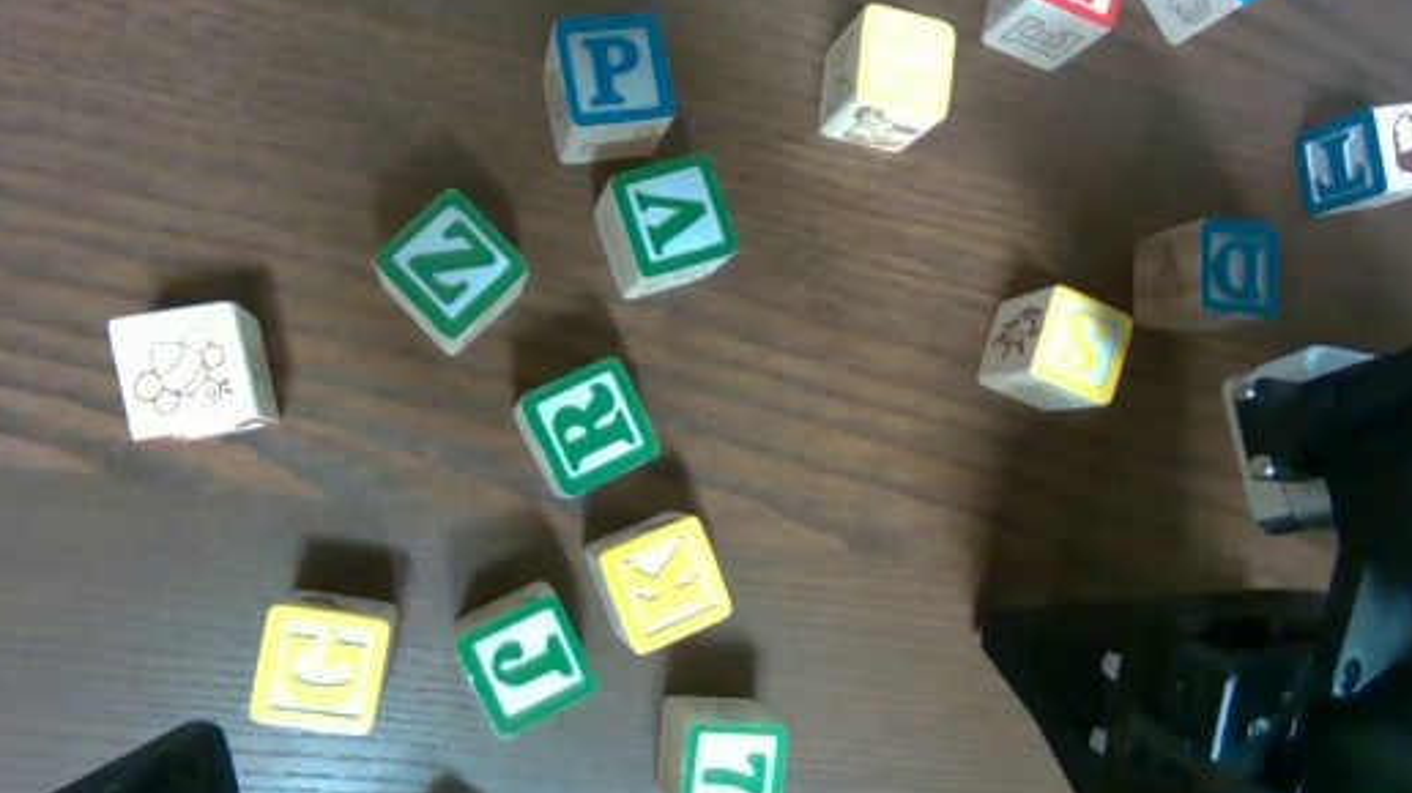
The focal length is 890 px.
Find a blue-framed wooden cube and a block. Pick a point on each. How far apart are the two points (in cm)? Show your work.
Blue-framed wooden cube: pixel (606, 69), depth: about 24.3 cm
Block: pixel (192, 362), depth: about 21.8 cm
Difference across the image: about 13.0 cm
Depth difference = 24.3 - 21.8 = 2.5 cm
Total distance = sqrt(difference across the image^2 + depth difference^2) = sqrt(13.0^2 + 2.5^2) = 13.2 cm
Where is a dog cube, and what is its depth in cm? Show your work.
Position in the image: (327, 635)
Opposite edges: (310, 727), (334, 598)
Span in pixels = sqrt((334 - 310)^2 + (727 - 598)^2) = 131 px
True span: about 3.3 cm
Distance from the camera = focal length * true span / span in pixels = 890 * 3.3 / 131 = 22.4 cm
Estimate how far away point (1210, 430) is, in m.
0.319
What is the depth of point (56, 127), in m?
0.240
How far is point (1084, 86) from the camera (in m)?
0.310
